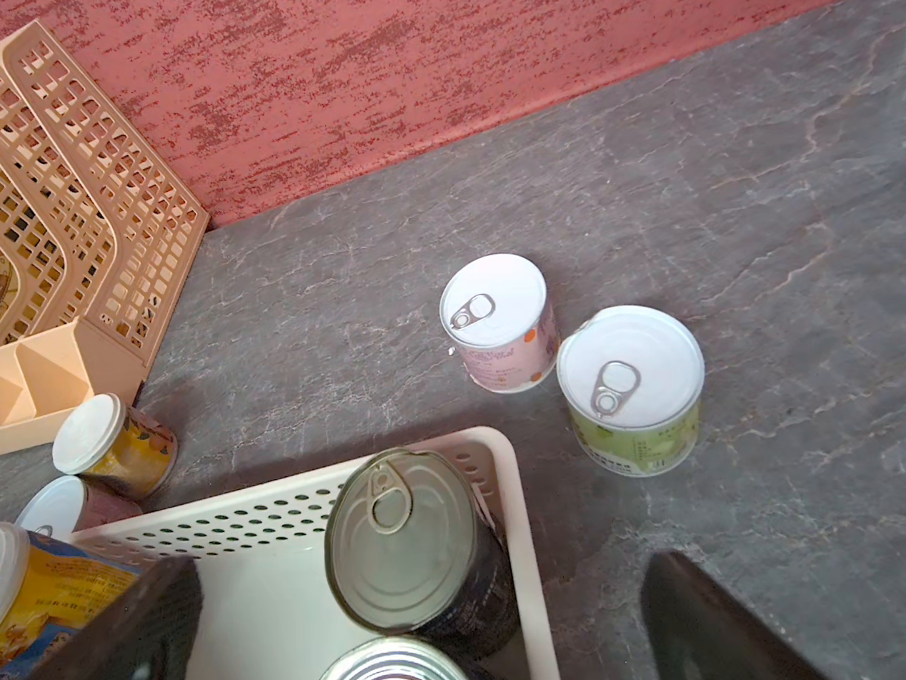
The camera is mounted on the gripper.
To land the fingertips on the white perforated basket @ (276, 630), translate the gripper 93 mm to the left, 233 mm down and 135 mm forward.
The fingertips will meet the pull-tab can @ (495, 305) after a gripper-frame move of 54 mm to the right, 58 mm down and 237 mm forward.
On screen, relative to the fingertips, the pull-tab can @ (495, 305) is higher.
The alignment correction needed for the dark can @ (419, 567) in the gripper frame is 1 mm to the right and 94 mm down.
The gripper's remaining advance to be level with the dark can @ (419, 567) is 75 mm.
